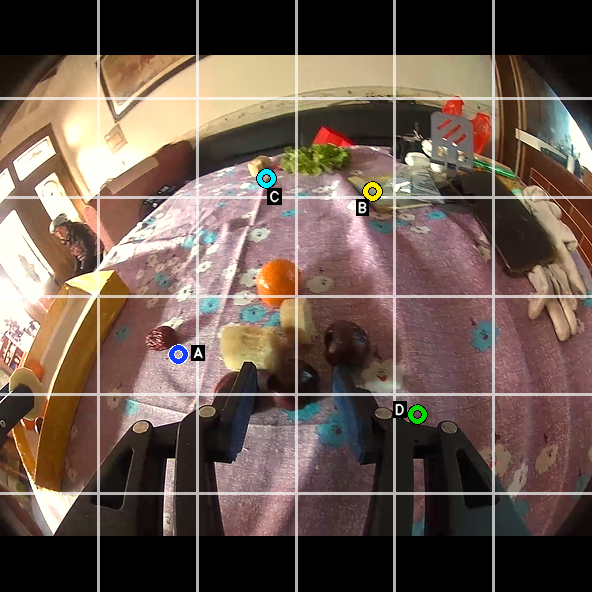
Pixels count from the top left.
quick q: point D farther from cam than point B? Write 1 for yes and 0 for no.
0

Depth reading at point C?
around 39.1cm

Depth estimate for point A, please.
around 17.1cm

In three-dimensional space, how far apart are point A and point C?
around 37.3cm

